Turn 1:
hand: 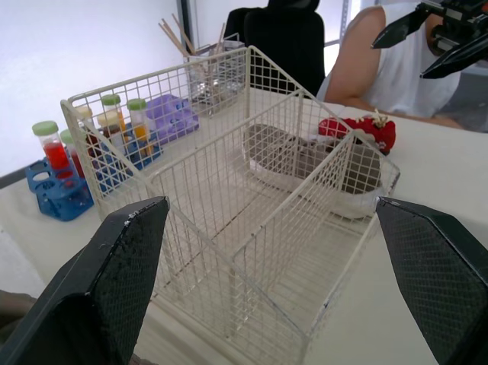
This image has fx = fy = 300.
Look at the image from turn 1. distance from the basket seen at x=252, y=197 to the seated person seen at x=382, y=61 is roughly 650 mm
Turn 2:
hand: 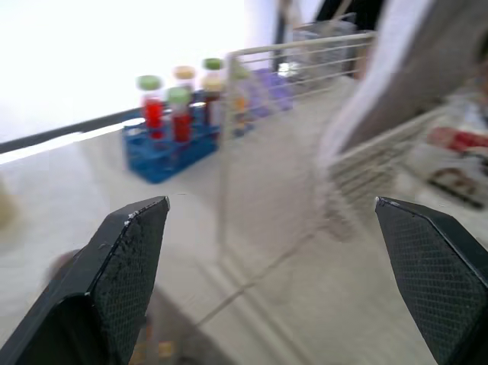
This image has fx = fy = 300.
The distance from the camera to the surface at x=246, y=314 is 289 mm.
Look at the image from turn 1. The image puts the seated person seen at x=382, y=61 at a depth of 851 mm.
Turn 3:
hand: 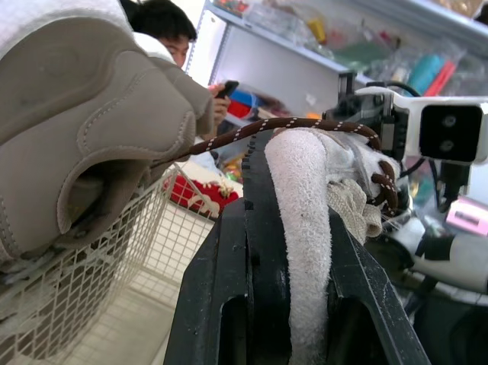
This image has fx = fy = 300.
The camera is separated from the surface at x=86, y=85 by 122 mm.
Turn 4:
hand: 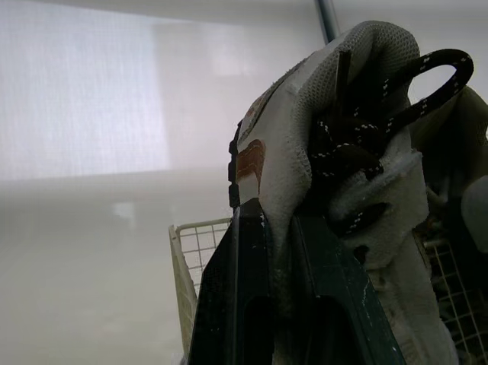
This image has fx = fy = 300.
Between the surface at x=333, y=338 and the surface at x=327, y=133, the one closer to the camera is the surface at x=333, y=338.
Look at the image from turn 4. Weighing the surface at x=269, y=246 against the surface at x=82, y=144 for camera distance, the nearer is the surface at x=269, y=246.
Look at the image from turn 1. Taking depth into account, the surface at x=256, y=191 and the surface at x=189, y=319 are 224 mm apart.
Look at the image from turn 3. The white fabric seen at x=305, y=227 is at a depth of 63 mm.
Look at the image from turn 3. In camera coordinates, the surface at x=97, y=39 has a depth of 135 mm.
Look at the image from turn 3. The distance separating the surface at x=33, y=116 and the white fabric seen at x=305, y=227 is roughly 113 mm.
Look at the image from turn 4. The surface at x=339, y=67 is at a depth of 82 mm.
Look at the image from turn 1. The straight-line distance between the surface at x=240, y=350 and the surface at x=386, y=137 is 464 mm.
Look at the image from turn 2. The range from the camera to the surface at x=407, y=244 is 83 mm.
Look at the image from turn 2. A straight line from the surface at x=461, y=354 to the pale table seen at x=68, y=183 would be 448 mm long.
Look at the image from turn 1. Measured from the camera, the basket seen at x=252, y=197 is 473 mm away.
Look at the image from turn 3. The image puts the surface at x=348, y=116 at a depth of 199 mm.
